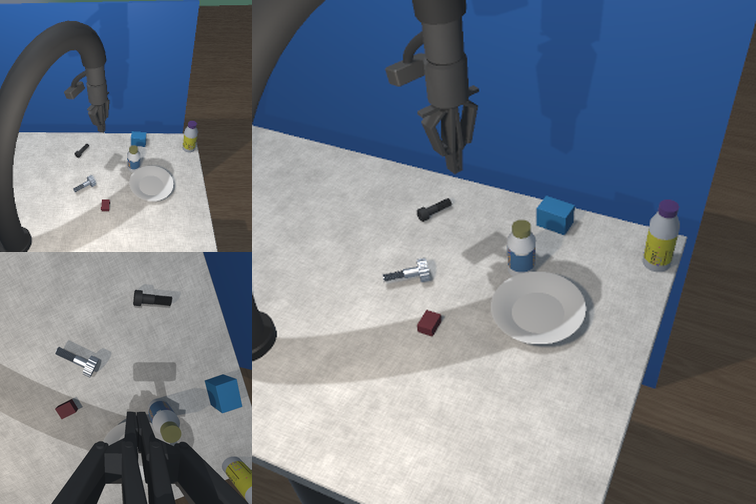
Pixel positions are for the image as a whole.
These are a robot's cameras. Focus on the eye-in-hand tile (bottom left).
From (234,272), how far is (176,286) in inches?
22.24

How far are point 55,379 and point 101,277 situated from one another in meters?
0.206

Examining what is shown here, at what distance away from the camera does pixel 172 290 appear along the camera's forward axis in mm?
295

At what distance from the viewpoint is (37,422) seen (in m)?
0.349

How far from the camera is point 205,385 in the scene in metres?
0.338

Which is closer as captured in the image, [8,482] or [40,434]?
[40,434]

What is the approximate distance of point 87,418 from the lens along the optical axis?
13.73 inches

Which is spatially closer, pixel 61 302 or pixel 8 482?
pixel 61 302

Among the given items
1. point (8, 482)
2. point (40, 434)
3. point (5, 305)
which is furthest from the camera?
point (8, 482)

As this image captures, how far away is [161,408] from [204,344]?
15.0 cm

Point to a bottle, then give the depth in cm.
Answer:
[164, 420], 26.6 cm

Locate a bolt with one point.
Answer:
(79,361)

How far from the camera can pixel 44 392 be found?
0.333 m

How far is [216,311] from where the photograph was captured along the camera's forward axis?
0.305 meters

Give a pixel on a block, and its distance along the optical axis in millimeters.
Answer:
[66,409], 325 millimeters

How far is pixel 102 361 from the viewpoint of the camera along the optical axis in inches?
12.68

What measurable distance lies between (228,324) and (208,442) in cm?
70.8

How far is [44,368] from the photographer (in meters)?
0.322

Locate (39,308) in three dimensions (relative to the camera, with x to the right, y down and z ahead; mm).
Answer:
(-157, -125, 298)

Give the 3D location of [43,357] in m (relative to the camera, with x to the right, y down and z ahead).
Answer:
(-0.158, -0.039, 0.318)
